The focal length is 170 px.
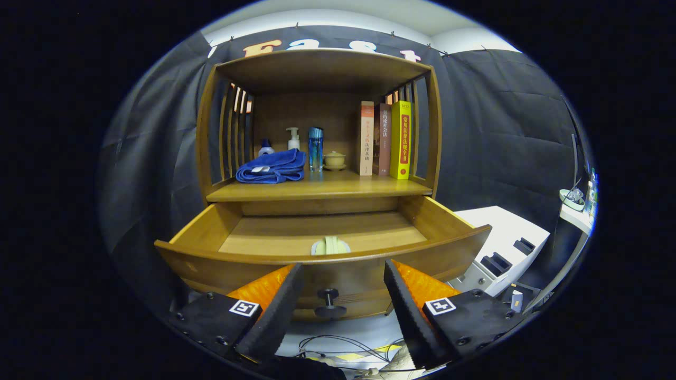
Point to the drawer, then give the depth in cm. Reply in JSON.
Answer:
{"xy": [328, 273], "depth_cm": 17.2}

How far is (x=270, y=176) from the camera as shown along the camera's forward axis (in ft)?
1.419

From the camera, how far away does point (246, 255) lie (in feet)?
0.533

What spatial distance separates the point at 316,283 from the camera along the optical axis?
0.579ft

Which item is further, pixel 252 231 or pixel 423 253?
pixel 252 231

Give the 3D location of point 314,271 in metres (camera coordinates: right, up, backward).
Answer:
(-0.030, -0.091, -0.167)

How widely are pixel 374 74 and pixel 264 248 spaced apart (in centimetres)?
64.1

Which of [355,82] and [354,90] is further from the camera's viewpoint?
[354,90]

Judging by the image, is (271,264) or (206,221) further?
(206,221)

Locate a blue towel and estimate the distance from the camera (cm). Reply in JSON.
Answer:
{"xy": [272, 165], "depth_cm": 44.6}

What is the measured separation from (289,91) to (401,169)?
1.836 ft

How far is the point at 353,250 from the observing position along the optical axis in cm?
36.1

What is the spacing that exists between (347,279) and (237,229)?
0.376m

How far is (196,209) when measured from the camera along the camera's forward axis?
81.3 cm

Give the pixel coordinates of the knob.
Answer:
[329, 301]

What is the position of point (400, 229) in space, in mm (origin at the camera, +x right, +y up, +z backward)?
(155, -102, -444)

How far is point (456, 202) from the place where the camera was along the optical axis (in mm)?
1136

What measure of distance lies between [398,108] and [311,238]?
49.7 cm

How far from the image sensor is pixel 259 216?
0.499 m

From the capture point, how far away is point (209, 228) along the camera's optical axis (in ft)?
0.964
